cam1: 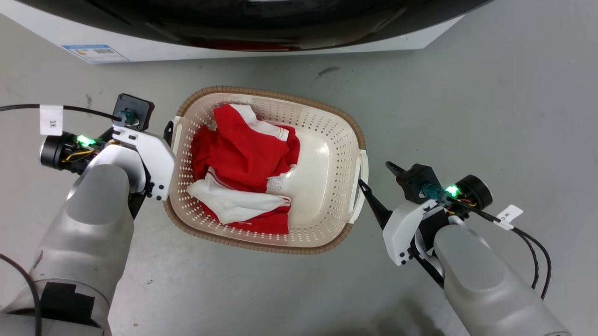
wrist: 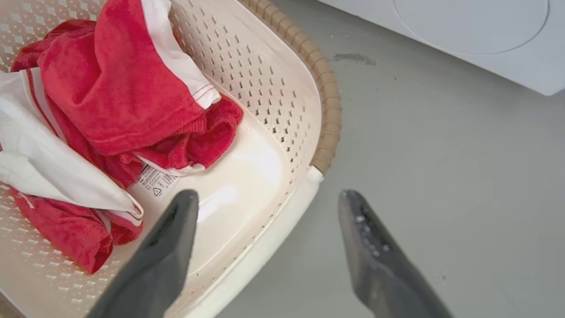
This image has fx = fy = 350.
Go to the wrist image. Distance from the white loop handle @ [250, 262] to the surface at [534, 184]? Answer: 30.9 centimetres
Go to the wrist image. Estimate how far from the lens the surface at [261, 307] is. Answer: 33.3 centimetres
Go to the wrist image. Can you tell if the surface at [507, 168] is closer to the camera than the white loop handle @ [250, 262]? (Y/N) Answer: N
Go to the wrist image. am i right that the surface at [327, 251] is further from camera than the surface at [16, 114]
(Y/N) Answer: Y
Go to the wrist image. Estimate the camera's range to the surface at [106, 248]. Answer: 29.1 centimetres
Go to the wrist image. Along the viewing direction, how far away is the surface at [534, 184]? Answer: 35.9 centimetres
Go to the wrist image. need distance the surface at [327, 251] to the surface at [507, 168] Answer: 19.8 centimetres
